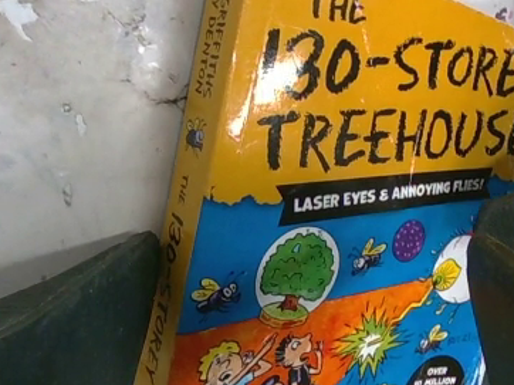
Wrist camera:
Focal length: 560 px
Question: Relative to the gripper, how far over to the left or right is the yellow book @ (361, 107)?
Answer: Roughly 14 millimeters to the right for the yellow book @ (361, 107).

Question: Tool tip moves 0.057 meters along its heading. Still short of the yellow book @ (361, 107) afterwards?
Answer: No

